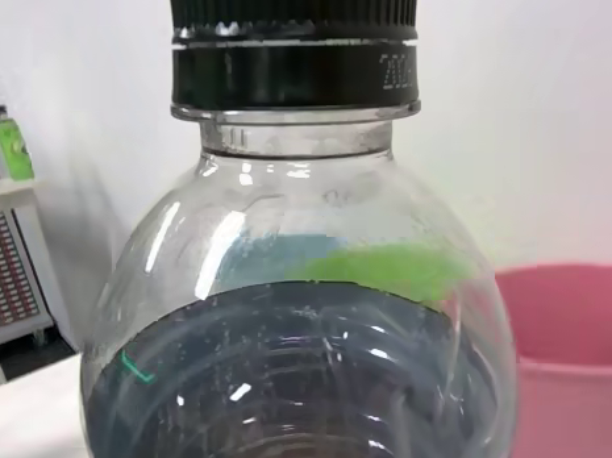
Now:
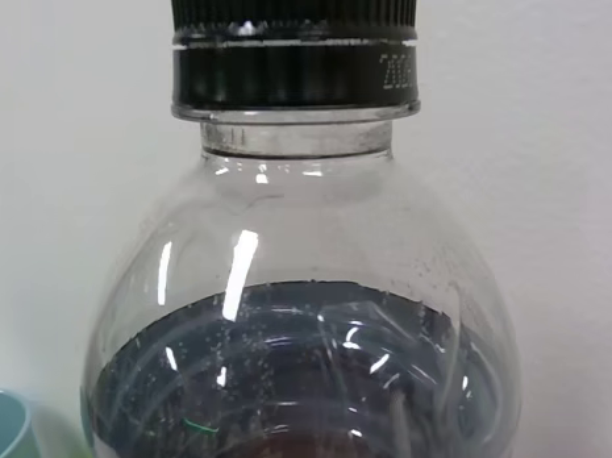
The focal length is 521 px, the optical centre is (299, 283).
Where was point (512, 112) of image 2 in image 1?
out of view
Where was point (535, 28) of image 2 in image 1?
out of view
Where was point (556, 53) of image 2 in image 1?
out of view
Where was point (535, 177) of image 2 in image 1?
out of view
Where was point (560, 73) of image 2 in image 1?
out of view
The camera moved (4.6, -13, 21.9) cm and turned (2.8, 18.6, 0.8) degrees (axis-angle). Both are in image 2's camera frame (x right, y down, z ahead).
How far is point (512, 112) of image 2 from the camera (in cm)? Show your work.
In image 1: out of view, so can't triangulate
Depth ≈ 20.8 cm
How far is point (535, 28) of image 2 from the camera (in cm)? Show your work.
In image 1: out of view, so can't triangulate
Depth ≈ 19.6 cm
